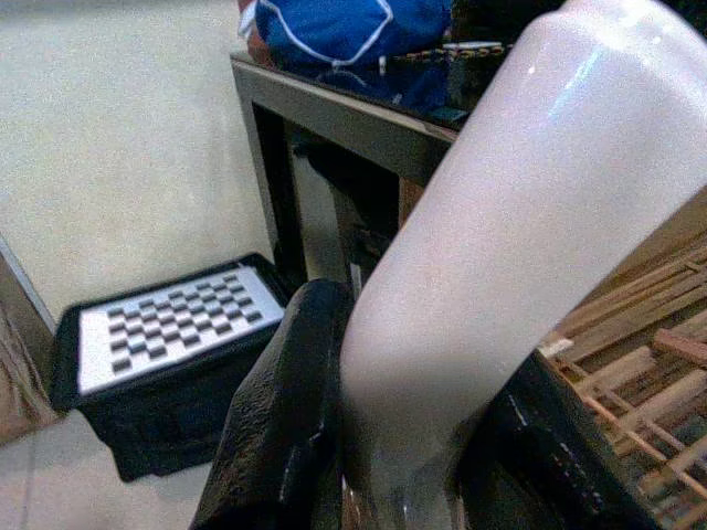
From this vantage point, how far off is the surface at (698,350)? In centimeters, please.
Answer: The surface at (698,350) has a depth from the camera of 44.8 cm.
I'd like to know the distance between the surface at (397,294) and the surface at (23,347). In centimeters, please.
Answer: Straight-line distance, the surface at (397,294) to the surface at (23,347): 115.4 cm.
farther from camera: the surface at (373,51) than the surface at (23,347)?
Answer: no
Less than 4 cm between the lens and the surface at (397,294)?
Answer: no
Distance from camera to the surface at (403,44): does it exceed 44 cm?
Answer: yes
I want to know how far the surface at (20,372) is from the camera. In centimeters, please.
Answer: From the lens, the surface at (20,372) is about 95.0 cm away.
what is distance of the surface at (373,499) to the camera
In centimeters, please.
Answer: The image puts the surface at (373,499) at a depth of 7.3 cm.
